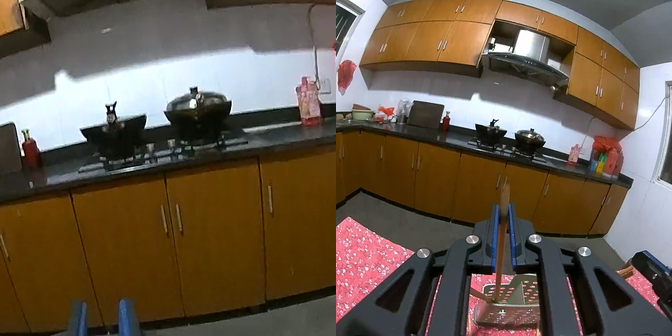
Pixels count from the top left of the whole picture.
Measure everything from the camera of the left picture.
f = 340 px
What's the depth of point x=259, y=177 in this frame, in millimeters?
About 1335mm.

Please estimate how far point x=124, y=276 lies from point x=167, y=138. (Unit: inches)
About 30.8in.

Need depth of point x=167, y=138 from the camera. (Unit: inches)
About 72.3in.

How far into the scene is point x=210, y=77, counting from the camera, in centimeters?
About 181.9cm.

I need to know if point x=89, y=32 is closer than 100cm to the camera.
No.

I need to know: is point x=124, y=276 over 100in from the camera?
No.

